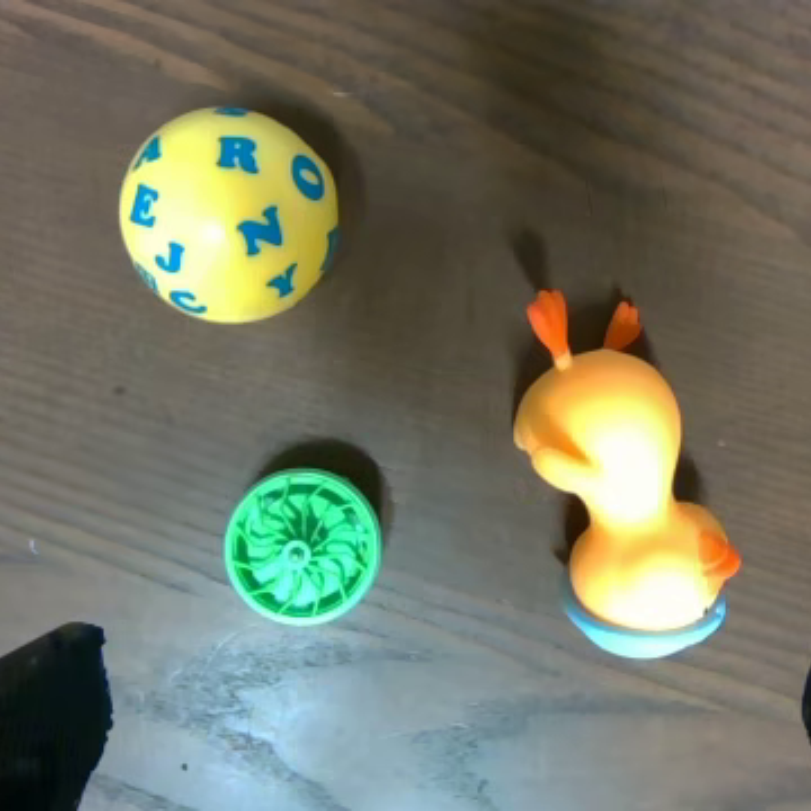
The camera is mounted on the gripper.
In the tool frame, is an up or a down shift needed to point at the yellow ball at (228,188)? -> Up
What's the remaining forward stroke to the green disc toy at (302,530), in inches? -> Approximately 5.0 in
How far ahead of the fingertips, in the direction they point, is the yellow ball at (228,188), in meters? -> Approximately 0.137 m
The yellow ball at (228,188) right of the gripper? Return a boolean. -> False
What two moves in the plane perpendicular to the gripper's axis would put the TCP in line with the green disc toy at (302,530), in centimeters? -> 4.6 cm to the left; 7.0 cm down
